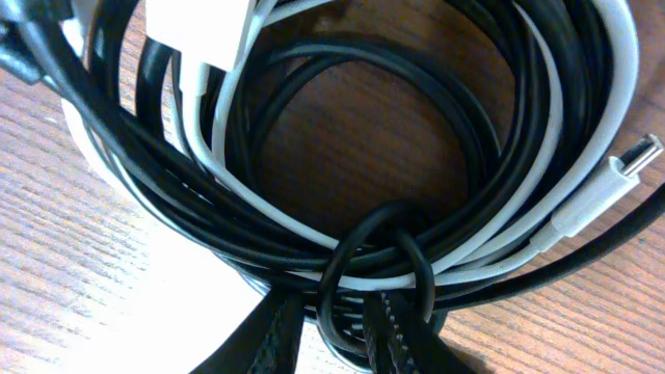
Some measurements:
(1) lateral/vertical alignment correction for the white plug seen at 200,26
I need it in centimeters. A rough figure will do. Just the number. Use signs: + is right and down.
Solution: [-2, -7]
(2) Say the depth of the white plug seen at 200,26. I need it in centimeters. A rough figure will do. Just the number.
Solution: 6
